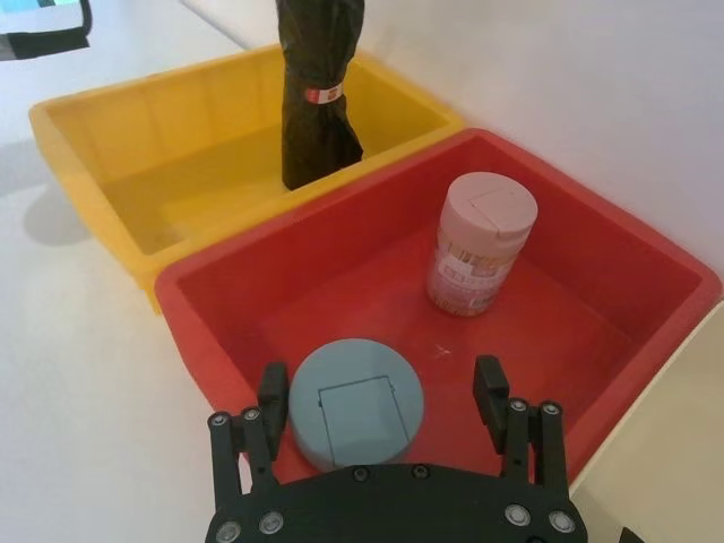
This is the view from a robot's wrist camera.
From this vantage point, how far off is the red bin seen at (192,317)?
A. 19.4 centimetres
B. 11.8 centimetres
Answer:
A
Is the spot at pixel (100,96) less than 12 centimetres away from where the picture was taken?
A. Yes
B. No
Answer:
B
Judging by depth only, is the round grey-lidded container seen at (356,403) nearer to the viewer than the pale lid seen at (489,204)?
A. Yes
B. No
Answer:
A
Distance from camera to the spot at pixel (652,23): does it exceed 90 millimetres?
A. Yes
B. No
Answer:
A
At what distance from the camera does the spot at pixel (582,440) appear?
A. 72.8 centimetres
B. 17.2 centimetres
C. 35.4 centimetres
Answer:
B
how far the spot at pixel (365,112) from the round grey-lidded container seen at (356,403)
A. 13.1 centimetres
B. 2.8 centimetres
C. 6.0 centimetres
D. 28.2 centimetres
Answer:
D
